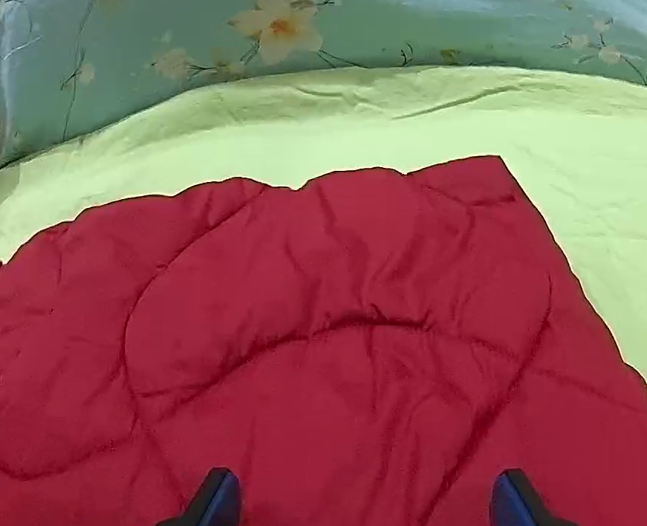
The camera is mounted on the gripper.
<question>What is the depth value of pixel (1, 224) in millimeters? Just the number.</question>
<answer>551</answer>
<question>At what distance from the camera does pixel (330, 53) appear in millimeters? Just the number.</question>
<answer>519</answer>
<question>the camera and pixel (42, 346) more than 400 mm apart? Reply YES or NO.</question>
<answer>NO.</answer>
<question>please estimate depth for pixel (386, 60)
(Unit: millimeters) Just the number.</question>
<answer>516</answer>
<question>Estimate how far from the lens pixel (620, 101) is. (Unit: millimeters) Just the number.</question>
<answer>433</answer>
